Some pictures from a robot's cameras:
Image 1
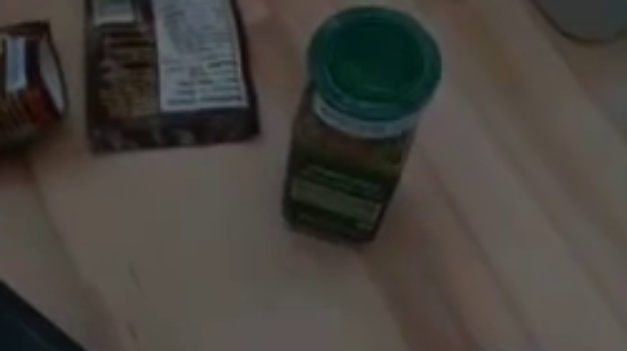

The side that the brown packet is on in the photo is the left.
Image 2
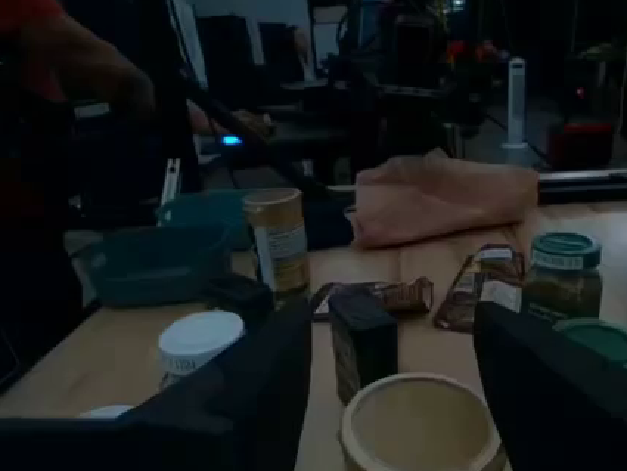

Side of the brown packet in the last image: right.
